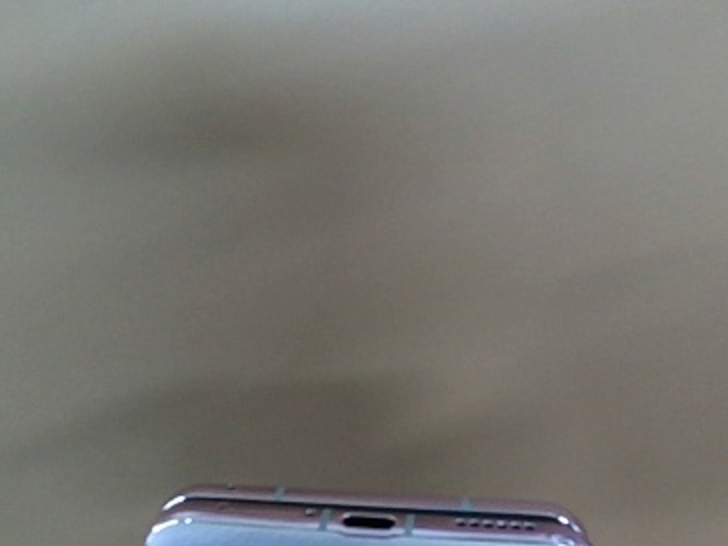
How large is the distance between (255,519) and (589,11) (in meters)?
0.153

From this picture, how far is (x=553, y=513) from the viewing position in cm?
12.7

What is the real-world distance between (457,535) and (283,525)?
0.028 metres

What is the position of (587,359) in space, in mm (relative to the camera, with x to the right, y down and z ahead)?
(69, 26, 233)

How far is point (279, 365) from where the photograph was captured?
0.745ft

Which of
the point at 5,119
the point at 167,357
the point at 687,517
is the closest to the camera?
the point at 5,119

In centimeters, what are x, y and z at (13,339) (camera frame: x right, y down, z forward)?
(-9.6, 1.9, 21.9)

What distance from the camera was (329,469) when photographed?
239 millimetres

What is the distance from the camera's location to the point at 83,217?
210 millimetres

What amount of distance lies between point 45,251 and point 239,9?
0.081 meters

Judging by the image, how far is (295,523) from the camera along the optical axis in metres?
0.121

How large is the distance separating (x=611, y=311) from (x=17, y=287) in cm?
16.8

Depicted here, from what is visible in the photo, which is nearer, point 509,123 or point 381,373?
point 509,123

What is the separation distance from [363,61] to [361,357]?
3.23 inches

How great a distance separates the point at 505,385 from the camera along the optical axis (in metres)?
0.234

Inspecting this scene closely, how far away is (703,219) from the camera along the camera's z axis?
0.222 metres

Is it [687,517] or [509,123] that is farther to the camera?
[687,517]

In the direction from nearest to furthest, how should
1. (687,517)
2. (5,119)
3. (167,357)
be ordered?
1. (5,119)
2. (167,357)
3. (687,517)

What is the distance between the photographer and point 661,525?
255 millimetres

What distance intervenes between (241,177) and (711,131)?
130 mm

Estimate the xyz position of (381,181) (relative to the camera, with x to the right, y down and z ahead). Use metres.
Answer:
(0.005, -0.024, 0.212)

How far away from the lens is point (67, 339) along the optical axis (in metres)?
0.220

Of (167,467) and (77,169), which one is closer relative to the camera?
(77,169)
